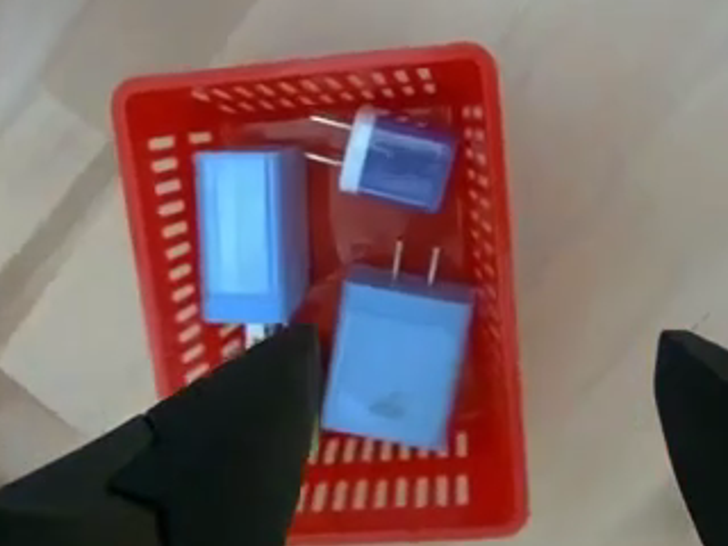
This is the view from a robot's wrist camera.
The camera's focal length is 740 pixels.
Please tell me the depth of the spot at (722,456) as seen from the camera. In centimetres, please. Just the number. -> 8.4
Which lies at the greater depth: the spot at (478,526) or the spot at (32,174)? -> spot at (32,174)
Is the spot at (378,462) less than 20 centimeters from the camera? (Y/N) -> N
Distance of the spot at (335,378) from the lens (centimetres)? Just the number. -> 25.9
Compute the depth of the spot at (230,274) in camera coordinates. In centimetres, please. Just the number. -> 23.2
